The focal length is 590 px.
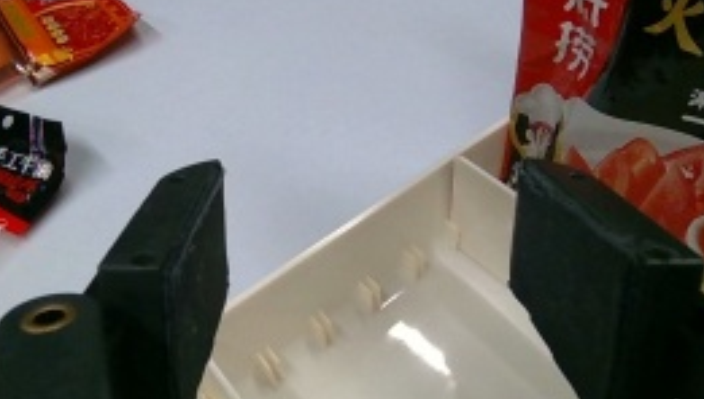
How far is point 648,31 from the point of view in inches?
6.76

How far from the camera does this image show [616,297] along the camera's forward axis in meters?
0.074

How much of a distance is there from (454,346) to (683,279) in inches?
7.10

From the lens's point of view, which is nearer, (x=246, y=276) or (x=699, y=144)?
(x=699, y=144)

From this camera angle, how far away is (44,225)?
0.300 m

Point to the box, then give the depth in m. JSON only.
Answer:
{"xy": [343, 378], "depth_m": 0.237}

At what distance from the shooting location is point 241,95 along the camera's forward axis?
14.25 inches

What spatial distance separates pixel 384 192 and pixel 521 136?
0.081m

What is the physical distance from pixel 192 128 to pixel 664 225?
9.97 inches

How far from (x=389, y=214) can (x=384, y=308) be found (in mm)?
47

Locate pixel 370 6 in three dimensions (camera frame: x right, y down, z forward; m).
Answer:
(0.013, -0.140, 0.419)

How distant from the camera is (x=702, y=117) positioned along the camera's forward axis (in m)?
0.168

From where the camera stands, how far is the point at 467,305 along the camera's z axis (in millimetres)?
255

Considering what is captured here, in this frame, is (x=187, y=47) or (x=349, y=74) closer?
(x=349, y=74)

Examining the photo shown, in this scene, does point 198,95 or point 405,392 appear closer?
point 405,392

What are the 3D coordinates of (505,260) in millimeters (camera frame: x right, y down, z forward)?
(63, 25, 248)

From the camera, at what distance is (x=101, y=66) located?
15.37 inches

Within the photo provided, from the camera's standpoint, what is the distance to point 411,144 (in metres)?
0.326
